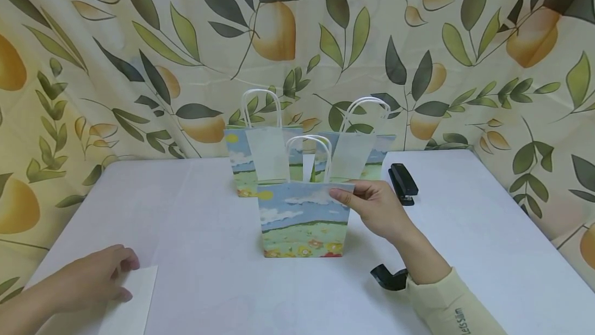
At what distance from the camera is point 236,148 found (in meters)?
0.522

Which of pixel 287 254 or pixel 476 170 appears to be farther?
pixel 476 170

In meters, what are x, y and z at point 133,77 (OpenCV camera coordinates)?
(-0.333, -0.203, 0.533)

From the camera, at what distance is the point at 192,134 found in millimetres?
645

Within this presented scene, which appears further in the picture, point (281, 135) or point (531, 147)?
point (531, 147)

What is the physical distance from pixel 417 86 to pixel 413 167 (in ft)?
0.778

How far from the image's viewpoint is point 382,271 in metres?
0.415

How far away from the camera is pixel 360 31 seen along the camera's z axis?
475 mm

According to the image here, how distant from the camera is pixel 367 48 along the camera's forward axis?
0.497 m

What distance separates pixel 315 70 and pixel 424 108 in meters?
0.288

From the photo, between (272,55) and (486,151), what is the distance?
1.993ft

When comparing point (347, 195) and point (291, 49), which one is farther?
point (291, 49)

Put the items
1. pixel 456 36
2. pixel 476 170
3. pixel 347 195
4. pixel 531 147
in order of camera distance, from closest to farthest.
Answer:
pixel 347 195 → pixel 456 36 → pixel 531 147 → pixel 476 170

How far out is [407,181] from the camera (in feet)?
1.947

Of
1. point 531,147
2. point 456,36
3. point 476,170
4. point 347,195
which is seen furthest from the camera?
point 476,170

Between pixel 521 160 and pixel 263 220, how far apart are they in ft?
1.929

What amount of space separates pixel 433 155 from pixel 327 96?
0.373 metres

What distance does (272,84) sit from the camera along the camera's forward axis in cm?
55.4

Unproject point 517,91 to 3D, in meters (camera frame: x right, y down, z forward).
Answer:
(0.480, -0.184, 0.548)

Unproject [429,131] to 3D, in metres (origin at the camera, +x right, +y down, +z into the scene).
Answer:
(0.349, -0.104, 0.673)

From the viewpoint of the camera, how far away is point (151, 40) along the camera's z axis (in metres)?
0.467

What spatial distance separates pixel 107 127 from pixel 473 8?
2.706 feet

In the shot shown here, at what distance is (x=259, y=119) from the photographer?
0.626 m
